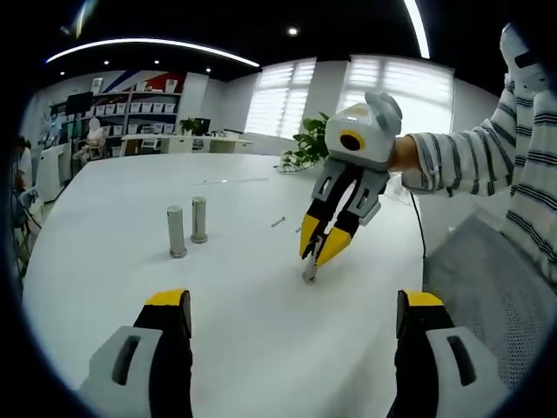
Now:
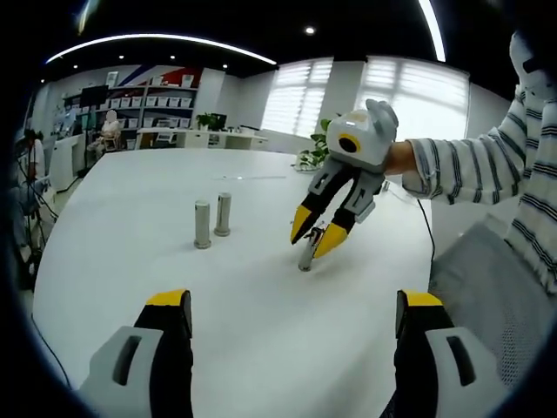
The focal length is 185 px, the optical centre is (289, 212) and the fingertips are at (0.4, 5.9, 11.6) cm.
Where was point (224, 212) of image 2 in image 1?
[200, 218]
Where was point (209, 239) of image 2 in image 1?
[184, 246]
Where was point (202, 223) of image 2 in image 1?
[176, 230]
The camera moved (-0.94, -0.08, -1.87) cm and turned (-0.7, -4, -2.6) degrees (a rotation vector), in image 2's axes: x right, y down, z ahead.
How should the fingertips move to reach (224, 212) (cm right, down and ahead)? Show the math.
Same point in image 1: (200, 218)
Lens distortion: small
Corrected for the turn = (200, 218) rotated by (0.7, 4, 2.6) degrees = (215, 212)
Shift in x = 215 − 224 = -9 px, too small to triangulate
Depth by eye ≈ 26.0 cm
Right of the camera ≈ -9.6 cm
Down from the camera ≈ 0.0 cm
Offset = (right, down, depth) − fingertips = (-9.6, 0.0, 26.0) − (0.4, 5.9, 11.6) = (-10.0, -5.9, 14.4) cm
Is that point where the fingertips would close? no
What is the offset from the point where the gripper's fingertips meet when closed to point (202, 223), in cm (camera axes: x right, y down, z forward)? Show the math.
Same point in image 1: (176, 230)
Lens distortion: too large to triangulate
Depth by eye ≈ 22.0 cm
Right of the camera ≈ -11.4 cm
Down from the camera ≈ 1.4 cm
Offset = (right, down, depth) − fingertips = (-11.4, 1.4, 22.0) − (0.4, 5.9, 11.6) = (-11.8, -4.5, 10.4) cm
Is that point where the fingertips would close? no
